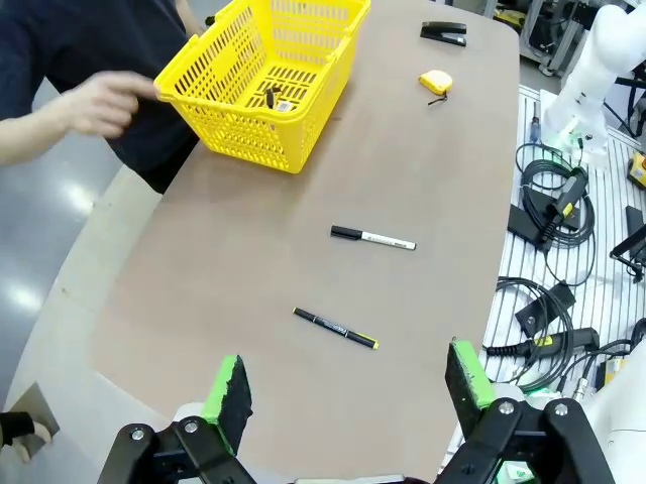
1. depth of the spot at pixel 368,314
Give it in millimetres. Answer in JSON.
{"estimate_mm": 530}
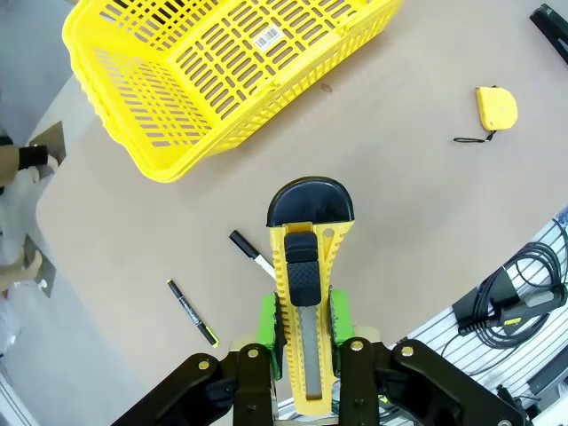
2. depth of the spot at pixel 336,305
Give it in millimetres. Answer in JSON.
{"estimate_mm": 127}
